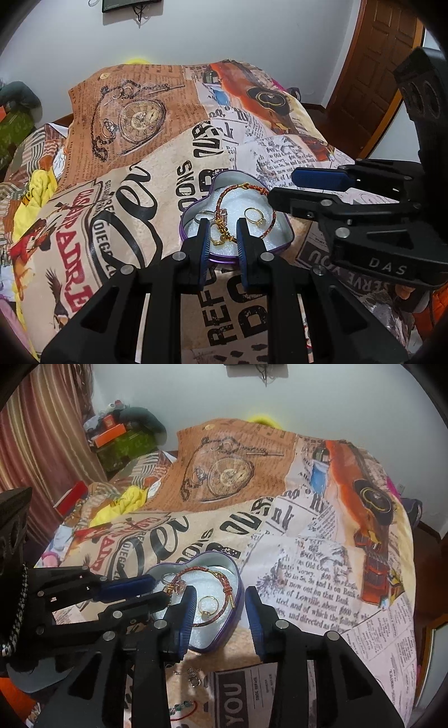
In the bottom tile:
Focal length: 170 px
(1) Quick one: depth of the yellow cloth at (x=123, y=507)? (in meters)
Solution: 0.477 meters.
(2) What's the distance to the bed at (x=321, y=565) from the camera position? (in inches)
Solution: 6.9 inches.
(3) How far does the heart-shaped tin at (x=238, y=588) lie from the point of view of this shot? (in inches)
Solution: 6.1 inches.
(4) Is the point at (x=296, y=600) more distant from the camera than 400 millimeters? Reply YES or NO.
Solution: NO.
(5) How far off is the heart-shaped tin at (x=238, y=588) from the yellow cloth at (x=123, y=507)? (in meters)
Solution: 0.484 meters.
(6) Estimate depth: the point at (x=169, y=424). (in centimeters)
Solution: 122.5 centimeters.
